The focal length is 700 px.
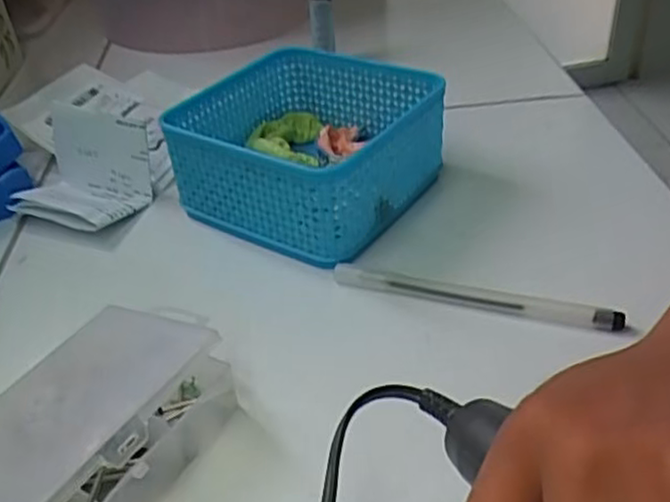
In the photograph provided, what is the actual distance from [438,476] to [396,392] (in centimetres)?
3.4

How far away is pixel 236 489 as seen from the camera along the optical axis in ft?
0.924

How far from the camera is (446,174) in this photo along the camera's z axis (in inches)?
17.75

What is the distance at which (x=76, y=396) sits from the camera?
267 millimetres

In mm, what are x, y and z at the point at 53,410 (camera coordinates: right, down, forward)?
(-107, 61, 263)

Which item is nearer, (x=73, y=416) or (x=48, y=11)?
(x=73, y=416)

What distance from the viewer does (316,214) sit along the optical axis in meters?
0.358

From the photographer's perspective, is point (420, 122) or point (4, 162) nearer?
point (420, 122)

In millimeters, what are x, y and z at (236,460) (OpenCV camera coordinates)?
(-41, 87, 290)

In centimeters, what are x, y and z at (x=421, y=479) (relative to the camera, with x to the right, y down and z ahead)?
(3.2, 8.3, 25.5)

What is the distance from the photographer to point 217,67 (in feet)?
2.113

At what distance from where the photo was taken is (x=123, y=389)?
0.880 ft

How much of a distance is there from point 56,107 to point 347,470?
1.003ft

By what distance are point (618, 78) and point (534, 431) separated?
2.230 meters

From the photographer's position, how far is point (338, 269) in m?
0.372

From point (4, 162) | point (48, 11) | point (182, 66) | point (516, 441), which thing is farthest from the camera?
point (48, 11)

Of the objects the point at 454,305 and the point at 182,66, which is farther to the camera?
the point at 182,66

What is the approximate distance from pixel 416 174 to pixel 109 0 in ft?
1.495

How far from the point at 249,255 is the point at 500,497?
0.869 feet

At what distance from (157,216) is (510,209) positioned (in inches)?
8.87

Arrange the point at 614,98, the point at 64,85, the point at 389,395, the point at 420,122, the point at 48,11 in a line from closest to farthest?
1. the point at 389,395
2. the point at 420,122
3. the point at 64,85
4. the point at 48,11
5. the point at 614,98

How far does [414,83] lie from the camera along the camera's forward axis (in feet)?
1.395

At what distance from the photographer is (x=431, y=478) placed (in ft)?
0.837
